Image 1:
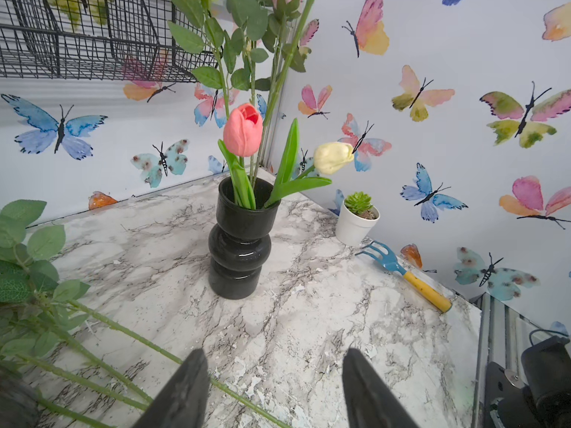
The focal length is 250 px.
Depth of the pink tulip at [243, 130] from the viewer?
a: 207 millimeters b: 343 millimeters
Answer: a
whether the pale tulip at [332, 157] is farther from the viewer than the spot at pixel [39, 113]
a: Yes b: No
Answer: b
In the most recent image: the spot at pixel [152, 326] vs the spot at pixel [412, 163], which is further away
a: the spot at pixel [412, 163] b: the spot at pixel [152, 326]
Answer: a
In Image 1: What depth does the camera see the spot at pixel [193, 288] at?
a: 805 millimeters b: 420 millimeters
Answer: b
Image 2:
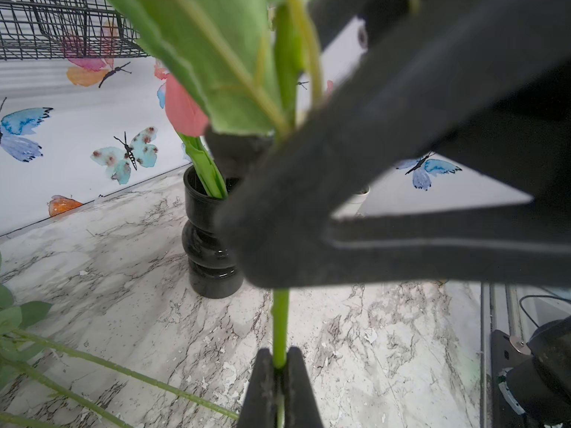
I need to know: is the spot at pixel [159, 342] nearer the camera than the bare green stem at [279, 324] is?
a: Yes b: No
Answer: b
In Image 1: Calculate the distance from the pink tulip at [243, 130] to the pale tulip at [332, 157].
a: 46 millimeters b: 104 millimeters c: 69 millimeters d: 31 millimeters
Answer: b
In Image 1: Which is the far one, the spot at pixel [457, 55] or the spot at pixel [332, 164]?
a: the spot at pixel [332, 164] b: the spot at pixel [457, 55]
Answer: b
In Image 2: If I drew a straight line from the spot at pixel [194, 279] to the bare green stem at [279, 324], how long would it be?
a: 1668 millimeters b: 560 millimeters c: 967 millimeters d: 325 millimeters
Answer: d
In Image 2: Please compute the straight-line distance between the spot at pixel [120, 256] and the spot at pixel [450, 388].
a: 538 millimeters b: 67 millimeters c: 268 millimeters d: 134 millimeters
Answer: a
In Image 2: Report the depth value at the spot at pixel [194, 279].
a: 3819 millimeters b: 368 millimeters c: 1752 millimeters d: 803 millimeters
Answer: b
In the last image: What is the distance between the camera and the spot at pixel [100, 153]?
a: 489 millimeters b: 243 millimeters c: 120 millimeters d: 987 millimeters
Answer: a
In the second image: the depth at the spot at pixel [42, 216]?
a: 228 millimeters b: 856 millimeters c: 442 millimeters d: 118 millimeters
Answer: c
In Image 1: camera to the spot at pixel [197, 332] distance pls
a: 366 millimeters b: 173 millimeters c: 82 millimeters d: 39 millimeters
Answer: a
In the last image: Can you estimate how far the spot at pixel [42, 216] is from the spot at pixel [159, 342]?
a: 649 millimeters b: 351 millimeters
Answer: b
